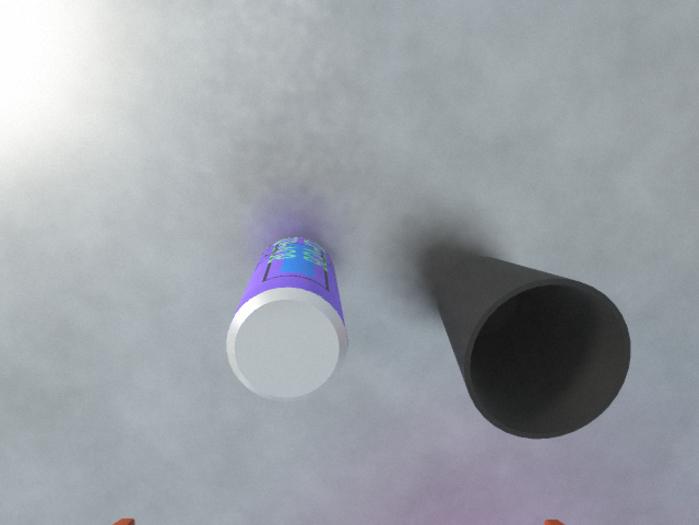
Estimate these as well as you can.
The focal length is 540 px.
What's the camera depth reading for point [526, 150]? -> roughly 0.356 m
Can you tell how far the can near [288, 324] is from the camera? -> roughly 0.230 m
In this picture, how far from the camera is the cup near [533, 346]? -> roughly 0.341 m
If you measured straight from point [177, 405] to point [662, 291] with a ruler, what would you get? -> roughly 0.353 m
From where this photo was taken, how far away is point [345, 41]? -> roughly 0.333 m
